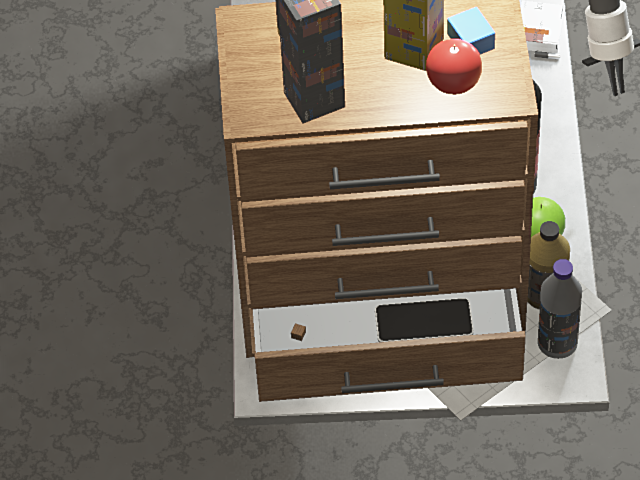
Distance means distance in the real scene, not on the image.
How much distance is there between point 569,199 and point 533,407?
414 mm

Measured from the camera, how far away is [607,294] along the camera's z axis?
5.205 metres

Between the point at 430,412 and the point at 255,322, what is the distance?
1.027 feet

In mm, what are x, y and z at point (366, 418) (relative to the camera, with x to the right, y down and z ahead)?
(74, 283, 4009)

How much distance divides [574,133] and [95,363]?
50.93 inches

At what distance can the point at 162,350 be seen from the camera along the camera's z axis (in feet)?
16.924

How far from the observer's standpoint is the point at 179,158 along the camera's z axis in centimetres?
545.4

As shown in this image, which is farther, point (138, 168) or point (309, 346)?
point (138, 168)

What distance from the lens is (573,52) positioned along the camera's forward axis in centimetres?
559.5

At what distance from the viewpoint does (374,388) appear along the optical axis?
392.5 cm

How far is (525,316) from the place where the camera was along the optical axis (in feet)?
13.200

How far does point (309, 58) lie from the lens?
3.514 metres

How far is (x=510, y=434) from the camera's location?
197.30 inches

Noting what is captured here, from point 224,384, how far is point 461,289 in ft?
4.142

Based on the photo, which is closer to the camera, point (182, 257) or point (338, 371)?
point (338, 371)

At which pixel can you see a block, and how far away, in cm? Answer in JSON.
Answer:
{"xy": [472, 30], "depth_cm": 366.5}

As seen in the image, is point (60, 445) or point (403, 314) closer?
point (403, 314)

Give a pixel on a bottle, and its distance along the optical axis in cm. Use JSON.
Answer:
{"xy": [559, 312], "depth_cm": 393.5}

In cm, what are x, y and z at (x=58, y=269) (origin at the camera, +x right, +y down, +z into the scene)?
(-54.7, 6.2, 528.9)
